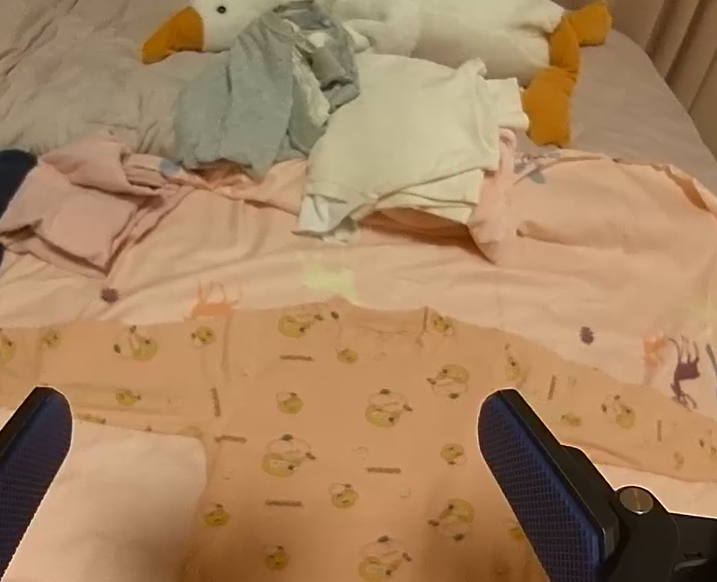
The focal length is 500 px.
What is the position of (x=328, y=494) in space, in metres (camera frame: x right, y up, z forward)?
(-0.023, -0.193, 0.451)

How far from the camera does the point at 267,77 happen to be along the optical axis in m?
0.66

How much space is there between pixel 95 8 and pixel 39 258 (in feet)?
2.09

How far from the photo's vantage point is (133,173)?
0.59m

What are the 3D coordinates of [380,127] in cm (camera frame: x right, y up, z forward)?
(3.1, 20.5, 61.6)

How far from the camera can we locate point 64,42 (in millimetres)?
730

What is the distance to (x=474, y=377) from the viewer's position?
56.1cm

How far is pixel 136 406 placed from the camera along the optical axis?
1.524 ft

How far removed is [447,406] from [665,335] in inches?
14.91

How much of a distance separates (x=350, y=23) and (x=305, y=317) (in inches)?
21.35

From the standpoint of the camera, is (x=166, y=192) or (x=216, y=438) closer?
(x=216, y=438)

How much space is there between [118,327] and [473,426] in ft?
1.31

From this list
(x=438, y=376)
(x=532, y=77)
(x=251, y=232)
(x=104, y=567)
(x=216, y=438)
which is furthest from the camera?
(x=532, y=77)

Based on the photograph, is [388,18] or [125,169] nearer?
[125,169]

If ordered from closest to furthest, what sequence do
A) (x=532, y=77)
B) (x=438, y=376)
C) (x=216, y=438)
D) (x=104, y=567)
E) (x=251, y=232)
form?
(x=104, y=567)
(x=216, y=438)
(x=438, y=376)
(x=251, y=232)
(x=532, y=77)

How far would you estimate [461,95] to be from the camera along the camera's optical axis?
23.96 inches

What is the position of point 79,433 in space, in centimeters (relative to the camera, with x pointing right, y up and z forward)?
(-27.1, -14.9, 43.3)

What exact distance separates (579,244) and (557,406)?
0.910ft

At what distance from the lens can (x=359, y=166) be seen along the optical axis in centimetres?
61.5

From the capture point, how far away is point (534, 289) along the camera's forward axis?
65.3 cm

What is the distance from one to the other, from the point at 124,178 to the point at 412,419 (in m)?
0.44

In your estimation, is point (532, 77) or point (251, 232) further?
point (532, 77)

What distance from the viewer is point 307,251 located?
0.61 meters
